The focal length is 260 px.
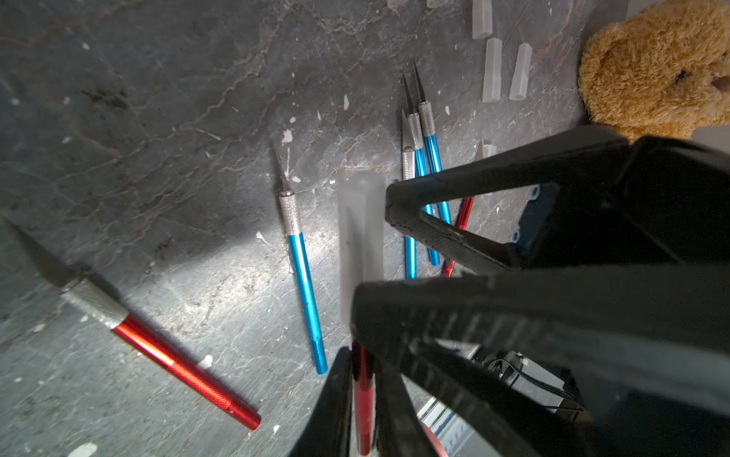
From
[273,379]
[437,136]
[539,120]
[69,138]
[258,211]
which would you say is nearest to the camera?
[69,138]

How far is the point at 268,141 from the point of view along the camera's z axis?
0.387ft

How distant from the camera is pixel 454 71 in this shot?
0.174m

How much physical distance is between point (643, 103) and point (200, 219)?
1.367 ft

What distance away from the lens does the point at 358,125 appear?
0.142 m

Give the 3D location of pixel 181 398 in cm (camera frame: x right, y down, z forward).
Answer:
(-8.8, 8.1, 12.3)

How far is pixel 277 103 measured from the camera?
11.6 centimetres

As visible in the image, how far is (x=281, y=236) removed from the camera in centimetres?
13.3

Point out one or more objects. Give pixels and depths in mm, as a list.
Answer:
- capped red knife (362, 399): 84 mm
- tan teddy bear (651, 67): 255 mm

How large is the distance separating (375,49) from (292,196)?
86mm

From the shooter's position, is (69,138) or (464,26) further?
(464,26)

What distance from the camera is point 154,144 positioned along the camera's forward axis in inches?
3.75

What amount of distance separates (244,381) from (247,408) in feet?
0.050

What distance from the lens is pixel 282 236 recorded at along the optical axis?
0.133 meters

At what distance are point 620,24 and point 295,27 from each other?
36.2 cm

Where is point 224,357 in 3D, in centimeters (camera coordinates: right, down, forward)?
(-7.2, 6.6, 13.1)

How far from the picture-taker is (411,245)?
18.6 centimetres

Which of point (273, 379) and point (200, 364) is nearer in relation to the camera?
point (200, 364)
